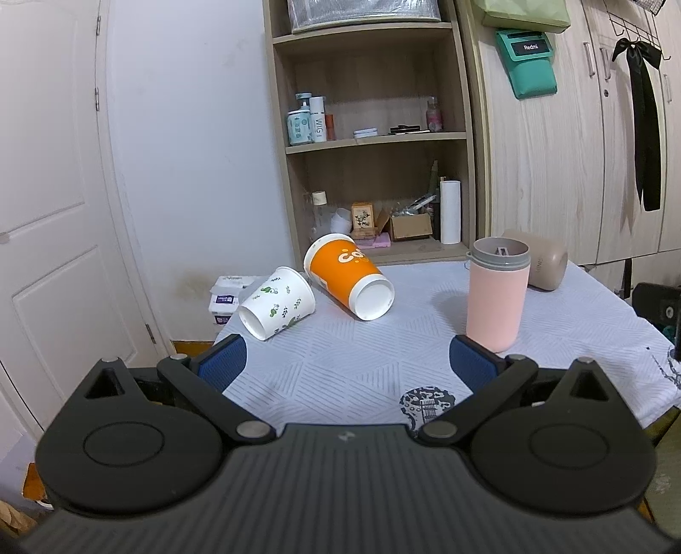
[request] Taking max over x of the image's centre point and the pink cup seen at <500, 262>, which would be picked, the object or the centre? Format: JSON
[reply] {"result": "the object"}
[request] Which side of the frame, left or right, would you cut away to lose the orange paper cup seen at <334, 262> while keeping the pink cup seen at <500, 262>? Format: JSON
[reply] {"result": "left"}
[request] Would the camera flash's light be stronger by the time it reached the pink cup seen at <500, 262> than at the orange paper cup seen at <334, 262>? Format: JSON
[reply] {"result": "yes"}
